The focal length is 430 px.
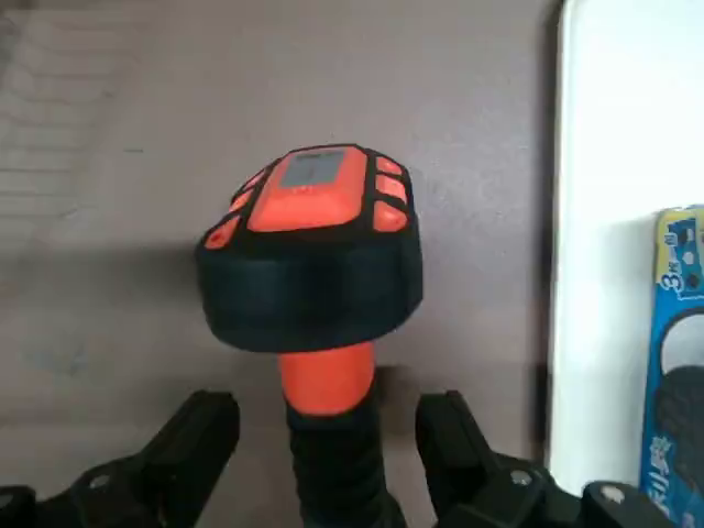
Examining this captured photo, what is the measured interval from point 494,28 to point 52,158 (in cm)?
21.6

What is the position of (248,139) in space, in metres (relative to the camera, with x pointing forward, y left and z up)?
(0.198, 0.050, 0.060)

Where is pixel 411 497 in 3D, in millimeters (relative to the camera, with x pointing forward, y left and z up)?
(209, -28, -113)

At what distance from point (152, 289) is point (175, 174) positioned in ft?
0.19

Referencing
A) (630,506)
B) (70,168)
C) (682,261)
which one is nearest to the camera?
(630,506)

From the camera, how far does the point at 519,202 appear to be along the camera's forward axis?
193 millimetres

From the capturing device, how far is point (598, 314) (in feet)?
0.64

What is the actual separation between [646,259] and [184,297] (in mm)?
216

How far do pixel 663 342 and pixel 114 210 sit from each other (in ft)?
0.85

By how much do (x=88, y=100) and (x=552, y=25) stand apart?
0.22m

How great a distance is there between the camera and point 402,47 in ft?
0.62

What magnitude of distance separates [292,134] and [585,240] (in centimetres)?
14.2

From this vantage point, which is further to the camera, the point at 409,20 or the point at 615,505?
the point at 409,20

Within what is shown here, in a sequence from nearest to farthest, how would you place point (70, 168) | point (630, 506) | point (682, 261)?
point (630, 506) → point (682, 261) → point (70, 168)

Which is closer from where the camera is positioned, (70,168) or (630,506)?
(630,506)

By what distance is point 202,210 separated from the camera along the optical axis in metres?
0.20

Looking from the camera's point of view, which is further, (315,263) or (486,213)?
(486,213)

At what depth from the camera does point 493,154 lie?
0.19 metres

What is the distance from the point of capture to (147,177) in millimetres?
202

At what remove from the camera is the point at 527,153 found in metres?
0.19

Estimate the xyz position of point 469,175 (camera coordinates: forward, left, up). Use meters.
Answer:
(0.193, -0.052, 0.042)

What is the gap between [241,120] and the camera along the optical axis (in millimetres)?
197

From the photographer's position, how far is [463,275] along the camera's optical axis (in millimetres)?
198
